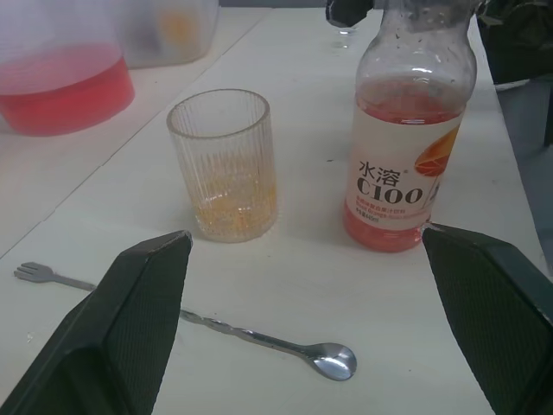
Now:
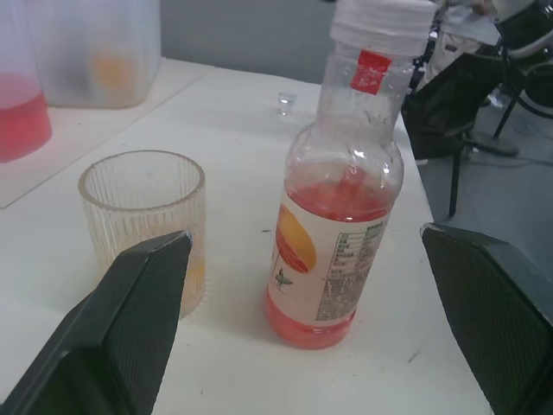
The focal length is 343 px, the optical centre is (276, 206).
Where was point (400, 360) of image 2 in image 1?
hidden
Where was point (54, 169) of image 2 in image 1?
[142, 124]
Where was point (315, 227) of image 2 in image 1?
[386, 134]
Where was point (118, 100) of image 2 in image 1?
[186, 55]
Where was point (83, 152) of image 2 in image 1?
[163, 107]
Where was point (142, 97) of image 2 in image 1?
[206, 49]
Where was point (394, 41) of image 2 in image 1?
out of view
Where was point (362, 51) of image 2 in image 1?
out of view
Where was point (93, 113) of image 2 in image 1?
[166, 71]
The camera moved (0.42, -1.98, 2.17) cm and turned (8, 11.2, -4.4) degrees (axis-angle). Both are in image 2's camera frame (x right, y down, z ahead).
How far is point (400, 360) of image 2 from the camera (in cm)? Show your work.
Same point in image 1: hidden, so can't triangulate
Depth ~ 22.9 cm
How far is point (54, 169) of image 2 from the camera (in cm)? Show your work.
Same point in image 1: (142, 124)
Lens distortion: small
Without the rotation = (142, 124) rotated by (-8, -11.2, 4.4) degrees = (68, 154)
Shift in y = 154 - 169 = -15 px
Pixels from centre = 154 - 206 = -52 px
Depth = (focal length * move down - pixels from centre * move ahead) / shift = (343 * (-1.98) - (-52) * 2.17) / (-15) = (-679.14 - (-112.84)) / (-15) = -566.3 / (-15) = 37.8 cm
